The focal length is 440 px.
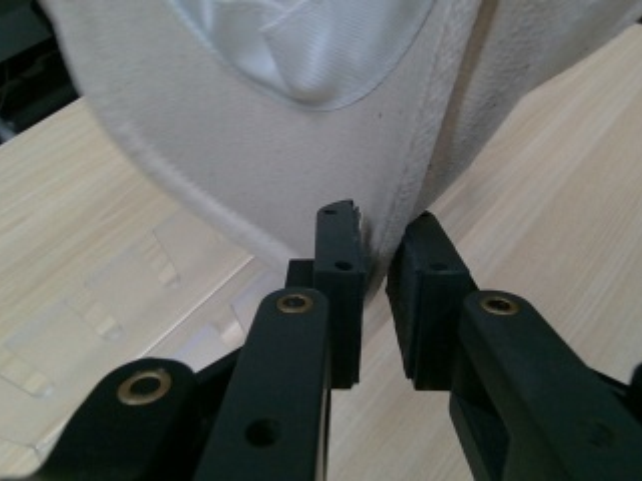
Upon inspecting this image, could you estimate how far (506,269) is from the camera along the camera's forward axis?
24.4cm

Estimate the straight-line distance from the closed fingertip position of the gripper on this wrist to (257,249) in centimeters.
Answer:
7.5

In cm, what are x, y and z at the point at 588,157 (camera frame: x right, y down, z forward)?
(18.0, -5.6, 28.2)

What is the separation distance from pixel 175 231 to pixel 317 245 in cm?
15.6

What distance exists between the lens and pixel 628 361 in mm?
203

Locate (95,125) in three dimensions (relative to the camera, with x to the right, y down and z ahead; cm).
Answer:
(-20.1, -10.3, 39.8)

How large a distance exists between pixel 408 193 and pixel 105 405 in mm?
66

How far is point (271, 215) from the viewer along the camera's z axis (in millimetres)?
167

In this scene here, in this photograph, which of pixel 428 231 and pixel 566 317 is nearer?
pixel 428 231

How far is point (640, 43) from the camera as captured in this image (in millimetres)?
342

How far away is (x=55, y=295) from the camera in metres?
0.289

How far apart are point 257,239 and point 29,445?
0.572 ft

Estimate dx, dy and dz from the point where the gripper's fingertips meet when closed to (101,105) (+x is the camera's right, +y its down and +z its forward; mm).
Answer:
(-100, -51, 74)

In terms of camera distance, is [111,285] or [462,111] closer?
[462,111]

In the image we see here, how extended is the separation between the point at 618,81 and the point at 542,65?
1.021 ft

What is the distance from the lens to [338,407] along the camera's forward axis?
21.6 cm

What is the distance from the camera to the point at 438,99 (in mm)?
82

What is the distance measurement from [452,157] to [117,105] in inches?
5.71

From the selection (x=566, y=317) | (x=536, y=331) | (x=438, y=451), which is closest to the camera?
(x=536, y=331)

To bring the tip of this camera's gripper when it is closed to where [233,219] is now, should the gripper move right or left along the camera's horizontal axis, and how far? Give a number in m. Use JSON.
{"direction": "left", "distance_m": 0.045}

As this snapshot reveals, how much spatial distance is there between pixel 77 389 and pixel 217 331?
0.102 m

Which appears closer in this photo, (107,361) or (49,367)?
(49,367)

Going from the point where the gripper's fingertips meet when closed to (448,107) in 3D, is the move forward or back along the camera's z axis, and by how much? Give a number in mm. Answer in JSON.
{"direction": "back", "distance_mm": 22}

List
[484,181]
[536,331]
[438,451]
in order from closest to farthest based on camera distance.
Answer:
[536,331] < [438,451] < [484,181]

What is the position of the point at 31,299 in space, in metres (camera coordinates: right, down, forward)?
(-0.188, 0.039, 0.291)

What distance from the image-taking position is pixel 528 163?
287 mm

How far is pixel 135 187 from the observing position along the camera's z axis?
34.0 cm
